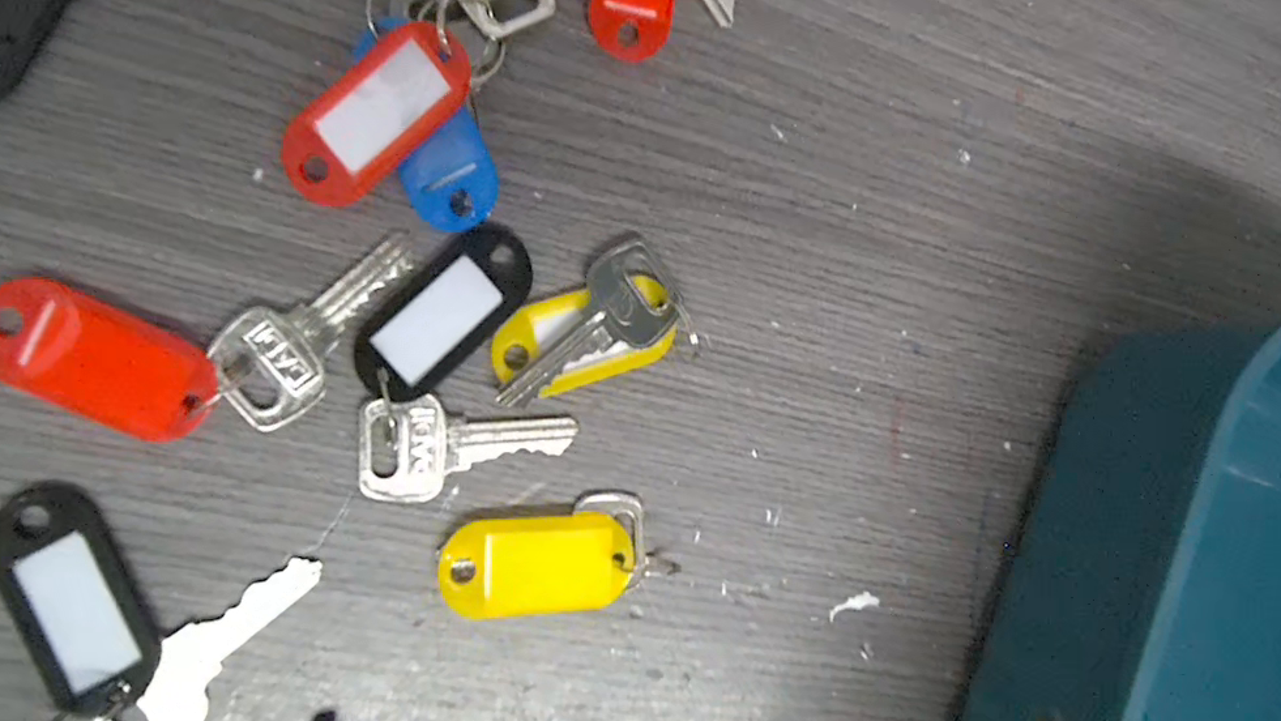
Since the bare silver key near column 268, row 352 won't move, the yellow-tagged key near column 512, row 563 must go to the left in the image to meet it.
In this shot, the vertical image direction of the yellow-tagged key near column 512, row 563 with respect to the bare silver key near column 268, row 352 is down.
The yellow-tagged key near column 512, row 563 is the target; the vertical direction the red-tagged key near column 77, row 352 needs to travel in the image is down.
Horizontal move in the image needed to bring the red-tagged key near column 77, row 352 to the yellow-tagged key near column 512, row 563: right.
